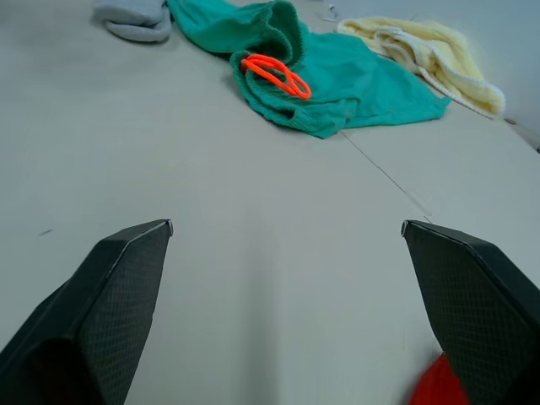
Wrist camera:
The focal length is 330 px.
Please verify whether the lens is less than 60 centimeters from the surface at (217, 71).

yes

